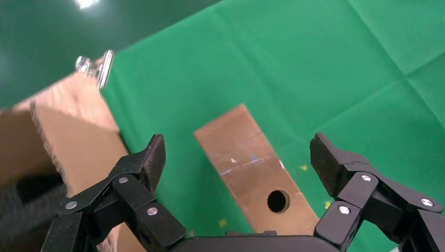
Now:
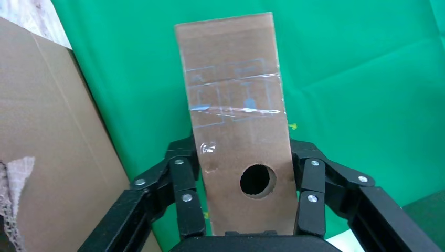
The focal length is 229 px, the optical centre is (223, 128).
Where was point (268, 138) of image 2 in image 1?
[283, 176]
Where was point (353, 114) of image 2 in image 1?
[353, 149]
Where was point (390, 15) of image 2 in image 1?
[360, 69]
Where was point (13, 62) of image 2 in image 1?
[95, 150]
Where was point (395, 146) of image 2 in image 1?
[398, 172]
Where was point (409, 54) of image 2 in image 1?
[385, 95]
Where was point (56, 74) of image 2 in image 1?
[115, 153]
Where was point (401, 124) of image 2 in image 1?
[397, 152]
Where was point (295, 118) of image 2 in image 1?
[304, 160]
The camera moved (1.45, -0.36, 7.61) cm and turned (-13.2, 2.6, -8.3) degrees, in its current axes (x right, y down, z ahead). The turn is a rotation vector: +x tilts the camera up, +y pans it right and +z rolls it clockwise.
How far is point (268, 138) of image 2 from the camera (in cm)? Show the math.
Match in image 1: (283, 176)
Lens distortion: small
Corrected for the turn = (283, 176) rotated by (13.2, -2.6, 8.3) degrees = (267, 130)
Shift in y = 130 - 138 = -8 px, too small to triangulate
Depth ≈ 12.9 cm
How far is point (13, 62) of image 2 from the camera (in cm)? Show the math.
Match in image 1: (95, 150)
Lens distortion: small
Corrected for the turn = (95, 150) rotated by (13.2, -2.6, 8.3) degrees = (81, 77)
Shift in x = 81 - 13 = 68 px
Pixels from centre = 81 - 223 = -142 px
Depth = (focal length * move right - pixels from centre * move ahead) / shift = (229 * 1.45 - (-142) * 7.61) / 68 = (332.05 - (-1080.62)) / 68 = 1412.67 / 68 = 20.8 cm
